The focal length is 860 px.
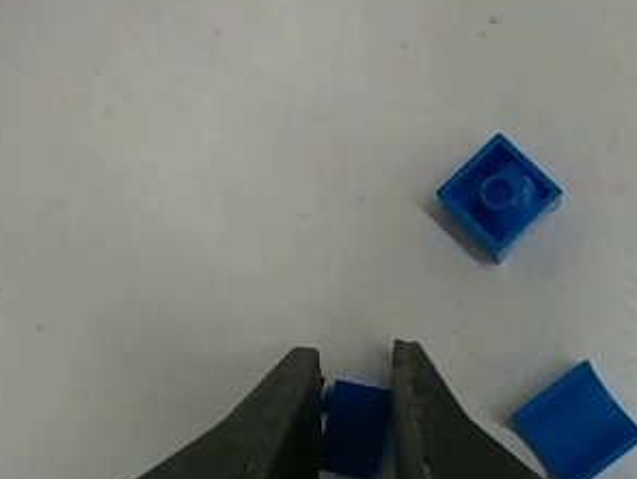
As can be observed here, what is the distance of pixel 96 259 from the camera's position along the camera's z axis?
6.70 inches

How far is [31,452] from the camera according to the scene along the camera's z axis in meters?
0.164

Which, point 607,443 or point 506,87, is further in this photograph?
point 506,87

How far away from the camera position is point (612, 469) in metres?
0.140

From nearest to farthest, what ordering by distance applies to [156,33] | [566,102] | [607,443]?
[607,443] < [566,102] < [156,33]

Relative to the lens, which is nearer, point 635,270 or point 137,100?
point 635,270

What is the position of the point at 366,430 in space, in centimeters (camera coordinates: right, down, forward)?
(0.8, 3.3, 14.7)

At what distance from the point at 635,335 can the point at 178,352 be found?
0.083 meters

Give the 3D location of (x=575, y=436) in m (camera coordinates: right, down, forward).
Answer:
(0.042, 0.033, 0.137)

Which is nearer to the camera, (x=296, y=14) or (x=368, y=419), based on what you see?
(x=368, y=419)

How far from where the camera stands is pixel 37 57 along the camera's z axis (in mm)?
184

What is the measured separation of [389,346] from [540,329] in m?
0.027

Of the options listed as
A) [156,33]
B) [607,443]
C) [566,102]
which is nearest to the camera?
[607,443]

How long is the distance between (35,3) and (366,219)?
0.088 meters

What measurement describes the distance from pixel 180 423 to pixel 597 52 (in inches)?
4.10

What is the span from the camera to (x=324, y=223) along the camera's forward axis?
16.2 cm

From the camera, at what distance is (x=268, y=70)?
172 mm

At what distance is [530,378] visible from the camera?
0.147 metres

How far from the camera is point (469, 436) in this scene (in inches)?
3.88

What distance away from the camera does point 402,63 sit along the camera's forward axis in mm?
166

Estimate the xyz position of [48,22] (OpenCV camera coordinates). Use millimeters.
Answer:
(-57, -46, 185)

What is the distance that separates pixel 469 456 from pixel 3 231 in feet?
0.389

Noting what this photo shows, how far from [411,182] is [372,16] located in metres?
0.036
